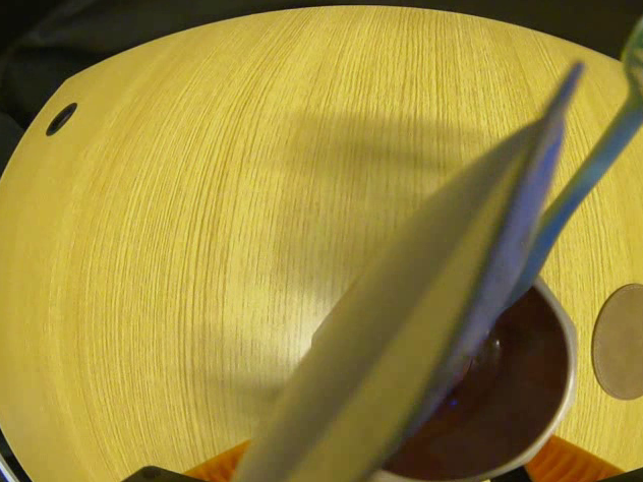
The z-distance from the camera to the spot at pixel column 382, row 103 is 28 centimeters.
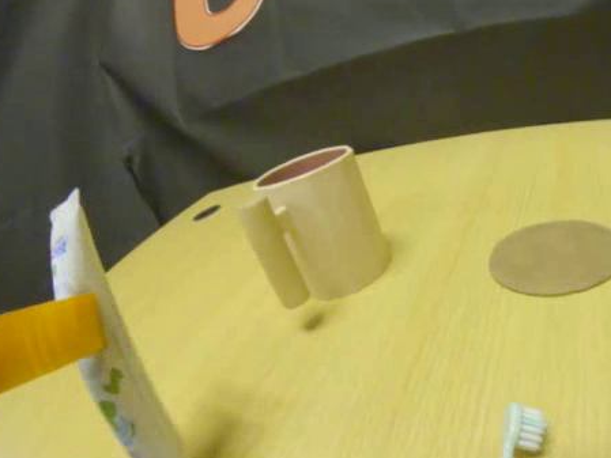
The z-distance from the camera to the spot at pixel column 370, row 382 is 22 centimeters.
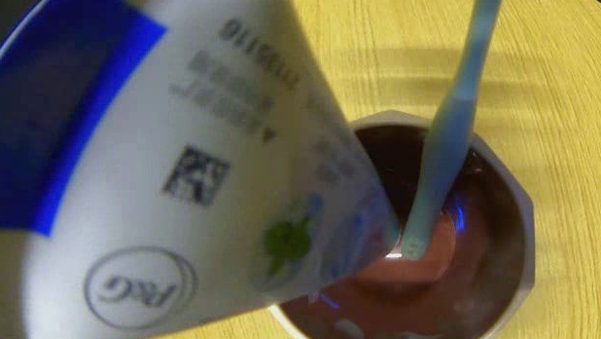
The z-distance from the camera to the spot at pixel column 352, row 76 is 31 centimeters.
